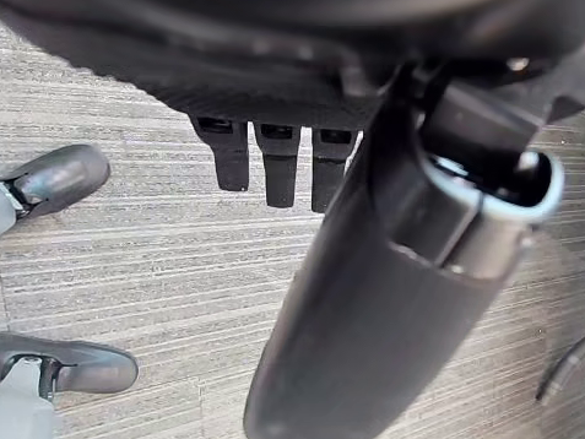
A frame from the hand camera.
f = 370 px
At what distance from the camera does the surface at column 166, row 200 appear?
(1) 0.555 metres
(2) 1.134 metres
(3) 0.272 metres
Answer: 1
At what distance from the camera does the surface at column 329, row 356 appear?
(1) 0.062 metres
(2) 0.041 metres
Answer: 1
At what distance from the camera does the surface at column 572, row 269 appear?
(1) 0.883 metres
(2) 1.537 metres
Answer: 1
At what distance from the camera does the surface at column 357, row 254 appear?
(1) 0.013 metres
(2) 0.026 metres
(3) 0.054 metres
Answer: 3
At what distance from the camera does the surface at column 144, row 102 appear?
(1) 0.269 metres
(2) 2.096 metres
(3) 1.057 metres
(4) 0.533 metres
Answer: 4
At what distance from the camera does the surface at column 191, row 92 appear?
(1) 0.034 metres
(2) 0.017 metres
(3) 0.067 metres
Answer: 3
